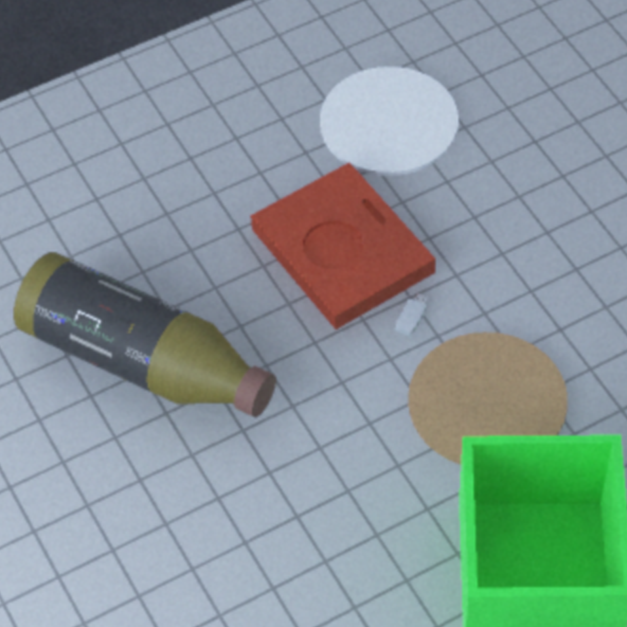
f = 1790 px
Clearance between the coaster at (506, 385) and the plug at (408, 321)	0.8 inches
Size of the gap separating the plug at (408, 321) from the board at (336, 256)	0.3 inches
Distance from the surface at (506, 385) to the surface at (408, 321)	3.2 inches
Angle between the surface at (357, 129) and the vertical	90 deg
